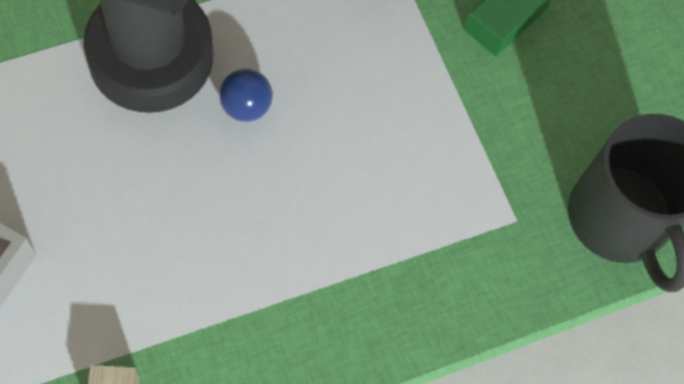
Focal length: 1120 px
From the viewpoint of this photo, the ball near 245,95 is 31.8 inches away.
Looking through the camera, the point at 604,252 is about 32.0 inches away.
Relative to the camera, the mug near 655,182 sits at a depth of 33.1 inches.
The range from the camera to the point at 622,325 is 67.3 inches.
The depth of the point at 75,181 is 32.0 inches.
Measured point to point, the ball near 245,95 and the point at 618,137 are 10.3 inches apart.
